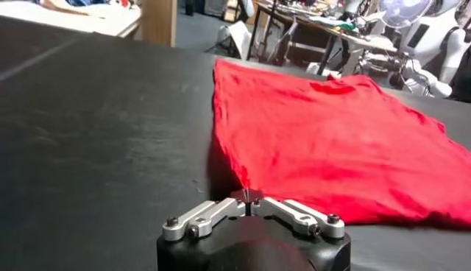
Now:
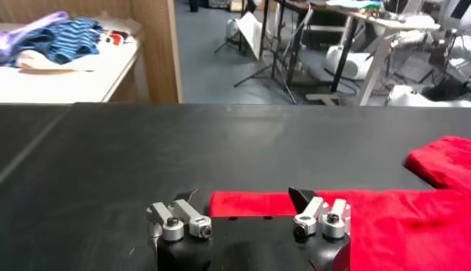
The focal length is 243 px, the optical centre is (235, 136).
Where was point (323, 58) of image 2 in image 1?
[303, 73]
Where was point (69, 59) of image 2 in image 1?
[85, 5]
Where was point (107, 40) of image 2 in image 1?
[117, 1]
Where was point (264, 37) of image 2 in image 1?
[252, 47]
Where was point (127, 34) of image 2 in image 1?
[133, 2]
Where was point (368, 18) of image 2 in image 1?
[341, 33]
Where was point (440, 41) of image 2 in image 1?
[395, 61]
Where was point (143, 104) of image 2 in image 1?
[147, 42]
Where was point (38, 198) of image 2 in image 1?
[72, 69]
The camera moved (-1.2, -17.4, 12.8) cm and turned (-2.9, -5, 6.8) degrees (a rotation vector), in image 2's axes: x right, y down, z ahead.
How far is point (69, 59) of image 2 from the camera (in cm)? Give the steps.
Match in image 1: (85, 5)
Lens distortion: small
Without the rotation = (85, 5) rotated by (2.9, 5, -6.8) degrees = (95, 13)
Shift in y = 13 - 59 = -46 px
Pixels from centre = 13 - 136 = -123 px
Depth = (focal length × move down - pixels from centre × move ahead) / shift = (243 × (-17.4) - (-123) × 12.8) / (-46) = (-4228.2 - (-1574.4)) / (-46) = -2653.8 / (-46) = 57.7 cm
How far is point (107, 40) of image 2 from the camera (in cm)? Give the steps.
Match in image 1: (117, 1)
Lens distortion: small
Without the rotation = (117, 1) rotated by (2.9, 5, -6.8) degrees = (124, 4)
Shift in y = 4 - 40 = -36 px
Pixels from centre = 4 - 136 = -132 px
Depth = (focal length × move down - pixels from centre × move ahead) / shift = (243 × (-17.4) - (-132) × 12.8) / (-36) = (-4228.2 - (-1689.6)) / (-36) = -2538.6 / (-36) = 70.5 cm
